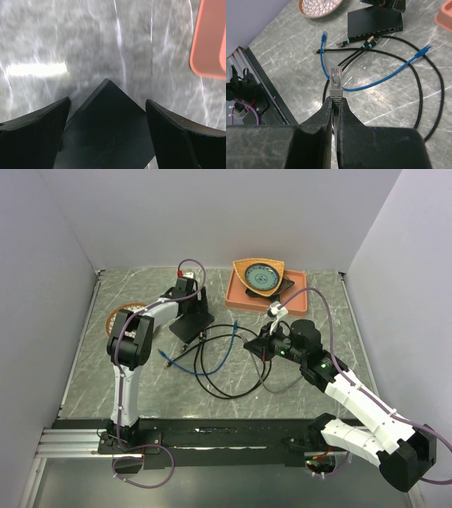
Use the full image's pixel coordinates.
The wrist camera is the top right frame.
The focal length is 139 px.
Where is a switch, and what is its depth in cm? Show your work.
Position in the image: (374, 19)
Edges: (348, 26), (401, 16)
Size in pixels = √((401 - 348)² + (26 - 16)²) = 54 px
Actual size ≈ 15.6 cm
Distance = focal length × actual size / size in pixels = 139 × 15.6 / 54 = 40.2 cm
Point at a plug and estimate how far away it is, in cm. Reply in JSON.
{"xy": [336, 82], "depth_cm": 13.2}
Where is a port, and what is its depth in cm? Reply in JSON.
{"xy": [376, 33], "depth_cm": 40.3}
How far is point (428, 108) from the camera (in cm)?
31.0
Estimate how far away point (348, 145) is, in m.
0.031
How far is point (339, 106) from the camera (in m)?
0.118
